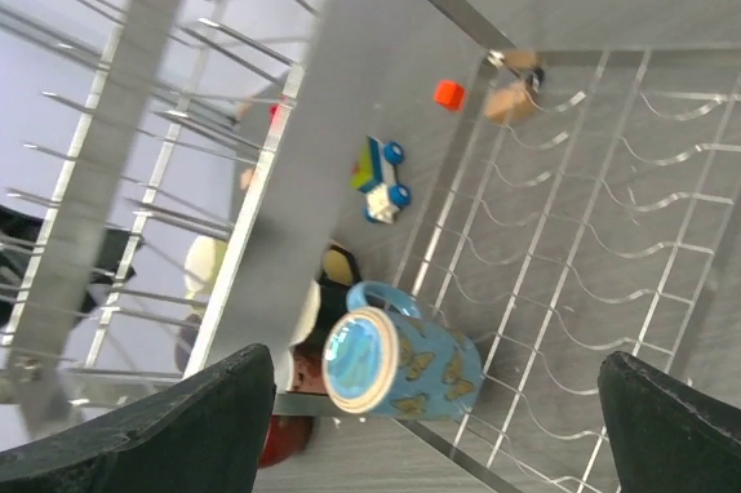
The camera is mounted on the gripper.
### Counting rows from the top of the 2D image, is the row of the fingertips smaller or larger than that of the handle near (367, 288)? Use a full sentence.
The row number is larger for the fingertips.

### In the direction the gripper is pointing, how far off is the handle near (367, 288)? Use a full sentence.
The along-axis distance from the fingertips to the handle near (367, 288) works out to 24.3 centimetres.

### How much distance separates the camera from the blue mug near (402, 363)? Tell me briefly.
The blue mug near (402, 363) sits 41.8 centimetres from the camera.

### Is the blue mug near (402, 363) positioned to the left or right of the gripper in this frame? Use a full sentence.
To line up with the blue mug near (402, 363), the gripper must shift left.

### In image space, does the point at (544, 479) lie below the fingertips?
Yes.

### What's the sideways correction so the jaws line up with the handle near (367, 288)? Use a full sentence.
Compared with the fingertips, the handle near (367, 288) sits off to the side by 6.7 centimetres left.

